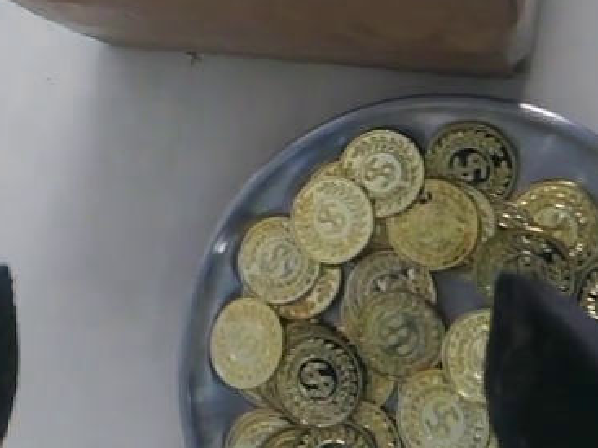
[INFO] fingertips → the plate @ <225, 250>: 8.5 inches
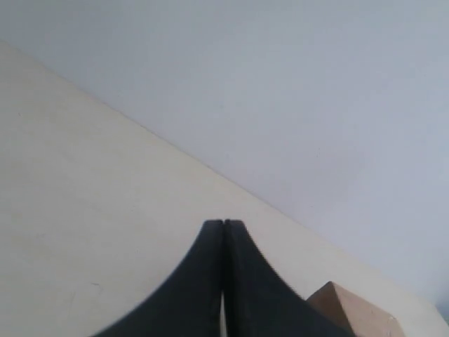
[INFO] fingertips → the box @ <354, 309>: 14.1 inches
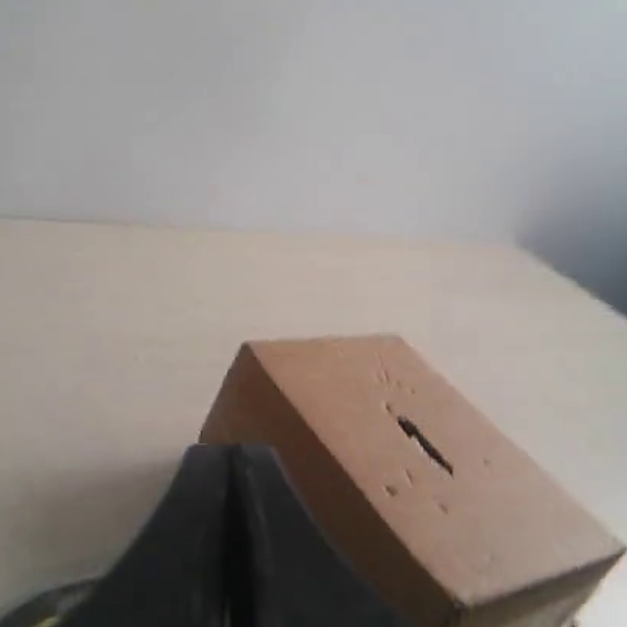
[INFO] fingertips → the box @ <464, 494>: 11.8 inches
